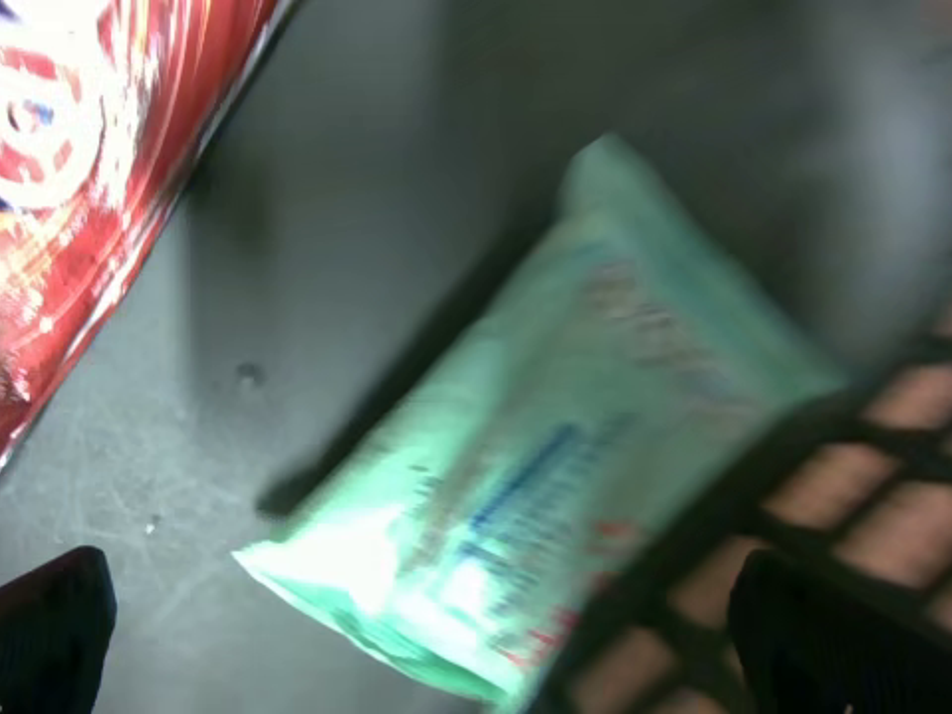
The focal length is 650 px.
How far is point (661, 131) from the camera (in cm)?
16.2
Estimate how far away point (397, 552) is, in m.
0.14
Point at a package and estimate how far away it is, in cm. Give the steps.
Pixel: (631, 363)
Edge pixels: (347, 635), (720, 257)
Size in pixels = sqrt((720 - 347)^2 + (635 - 257)^2) = 531 px
Real size: about 12.6 cm
Distance from the camera = focal length * real size / size in pixels = 650 * 12.6 / 531 = 15.4 cm
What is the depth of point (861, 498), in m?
0.15
